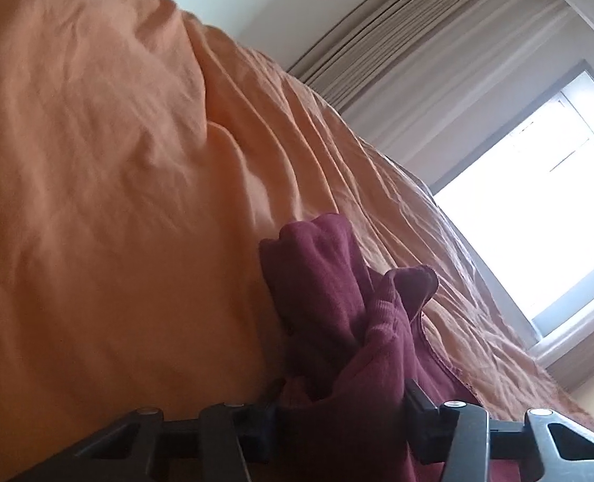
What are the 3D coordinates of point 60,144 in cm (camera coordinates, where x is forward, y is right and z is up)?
(14.8, -10.4, 4.5)

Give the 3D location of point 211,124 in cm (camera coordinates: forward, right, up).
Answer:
(30.4, -7.0, 9.4)

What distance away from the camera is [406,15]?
2.463m

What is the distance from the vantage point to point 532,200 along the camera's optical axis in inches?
107.97

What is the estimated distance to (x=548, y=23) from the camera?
2.109 meters

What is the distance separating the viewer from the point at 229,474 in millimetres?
67

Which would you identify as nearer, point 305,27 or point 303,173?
point 303,173

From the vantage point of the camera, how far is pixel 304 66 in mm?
2749

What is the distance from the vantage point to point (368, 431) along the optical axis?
10.9cm

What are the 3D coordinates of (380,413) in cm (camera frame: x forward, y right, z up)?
(11.1, 2.5, -5.2)

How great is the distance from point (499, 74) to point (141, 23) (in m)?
2.719

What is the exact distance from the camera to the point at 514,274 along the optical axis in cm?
285.7

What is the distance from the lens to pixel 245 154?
336mm

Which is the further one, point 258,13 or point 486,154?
point 486,154

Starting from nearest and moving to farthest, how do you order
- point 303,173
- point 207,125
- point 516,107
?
point 207,125
point 303,173
point 516,107

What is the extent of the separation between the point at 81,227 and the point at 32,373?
0.061 metres

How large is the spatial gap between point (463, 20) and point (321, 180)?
8.946 ft

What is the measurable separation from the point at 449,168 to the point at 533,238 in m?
0.961

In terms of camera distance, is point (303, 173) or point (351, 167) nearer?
point (303, 173)

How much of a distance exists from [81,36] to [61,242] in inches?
6.06

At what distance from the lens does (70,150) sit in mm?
151

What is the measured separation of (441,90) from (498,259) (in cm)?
141.0

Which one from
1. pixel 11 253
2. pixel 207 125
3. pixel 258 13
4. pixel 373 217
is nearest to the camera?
pixel 11 253
